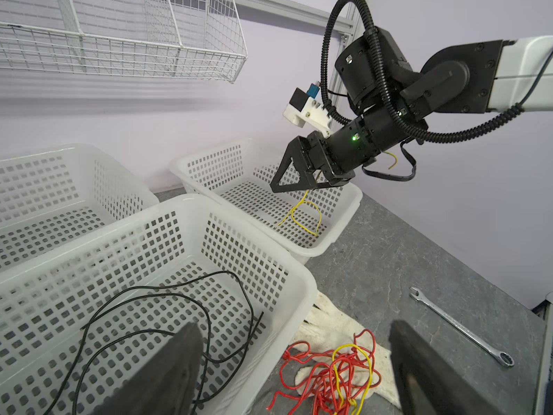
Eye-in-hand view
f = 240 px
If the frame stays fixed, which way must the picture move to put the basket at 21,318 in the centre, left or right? right
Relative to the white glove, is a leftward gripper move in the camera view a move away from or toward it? away from
